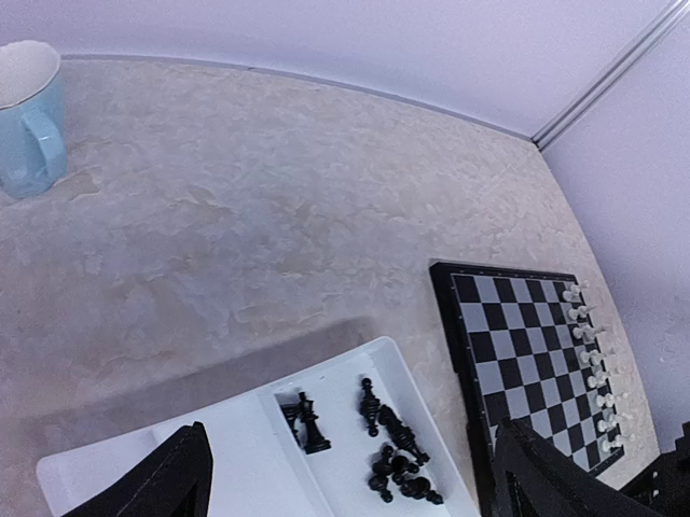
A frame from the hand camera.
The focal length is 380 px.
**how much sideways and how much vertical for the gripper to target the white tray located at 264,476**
In the plane perpendicular to the gripper's axis, the tool must move to align with the white tray by 5.7 cm left and 14.8 cm down.

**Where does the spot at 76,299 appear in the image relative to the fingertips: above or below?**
The spot at 76,299 appears above the fingertips in the image.

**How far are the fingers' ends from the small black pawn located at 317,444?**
The distance separating the small black pawn located at 317,444 from the fingertips is 17.2 cm.

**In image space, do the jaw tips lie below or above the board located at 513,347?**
The jaw tips appear below the board located at 513,347 in the photo.

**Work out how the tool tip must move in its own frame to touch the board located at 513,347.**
The hand-frame displacement from the fingertips to the board located at 513,347 is 17.8 cm right, 16.0 cm down and 22.9 cm forward.

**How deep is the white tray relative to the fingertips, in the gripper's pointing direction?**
The axial distance from the jaws to the white tray is 7.8 cm.

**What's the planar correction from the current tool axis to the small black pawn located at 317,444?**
In the end effector's frame, pointing the fingers straight at the small black pawn located at 317,444 calls for a shift of 2.1 cm left and 13.7 cm down.

